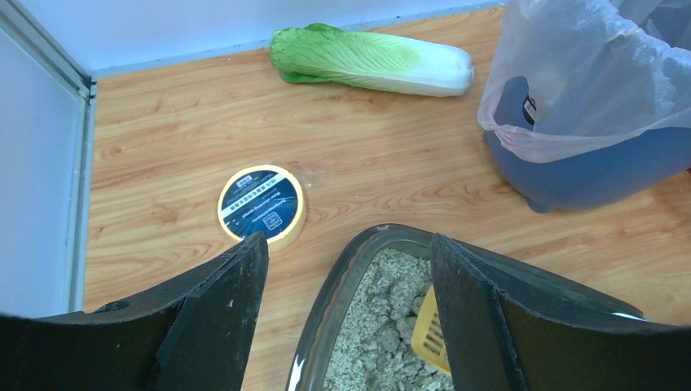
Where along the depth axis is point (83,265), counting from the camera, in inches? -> 17.6 in
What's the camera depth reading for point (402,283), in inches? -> 15.9 in
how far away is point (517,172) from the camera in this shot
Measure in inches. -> 16.9 in
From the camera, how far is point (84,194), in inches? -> 19.2 in
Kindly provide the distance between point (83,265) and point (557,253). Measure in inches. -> 23.9 in
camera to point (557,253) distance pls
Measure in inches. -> 17.6 in
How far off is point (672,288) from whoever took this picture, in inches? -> 16.9 in
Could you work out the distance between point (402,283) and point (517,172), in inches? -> 7.7 in
